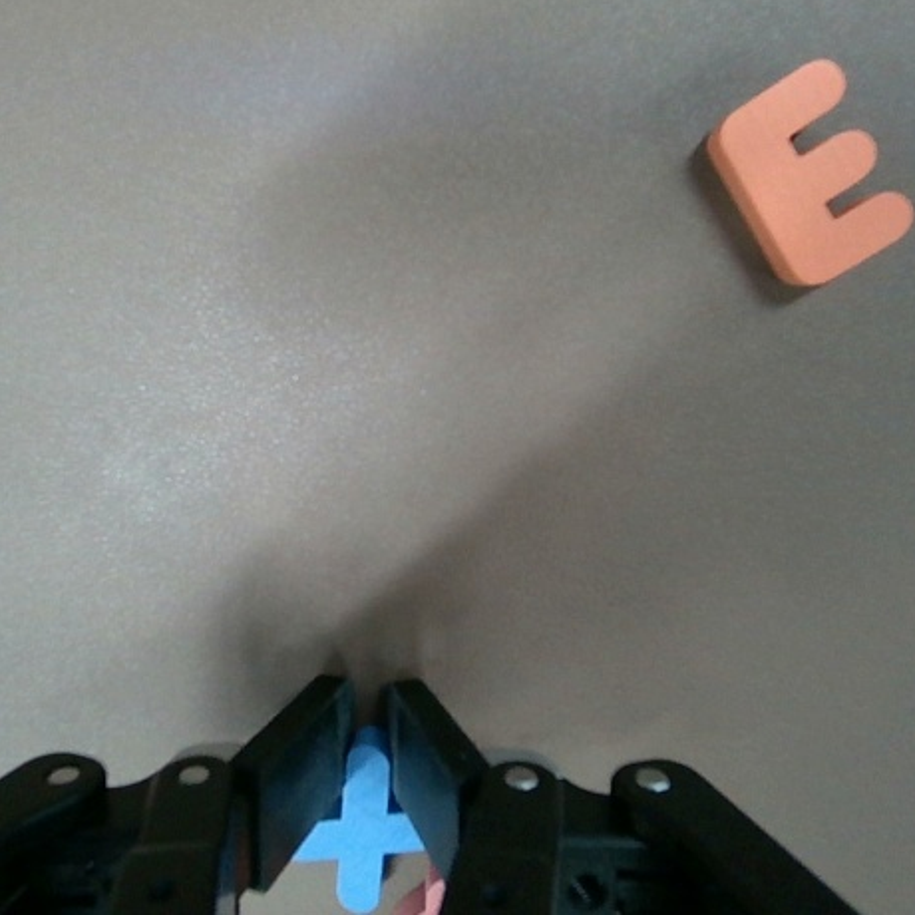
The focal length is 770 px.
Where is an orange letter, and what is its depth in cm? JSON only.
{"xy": [780, 187], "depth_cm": 12.2}
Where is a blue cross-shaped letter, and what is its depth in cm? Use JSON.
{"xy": [368, 834], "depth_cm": 14.0}
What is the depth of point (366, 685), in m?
0.153
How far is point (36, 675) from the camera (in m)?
0.157
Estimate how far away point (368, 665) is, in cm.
15.2
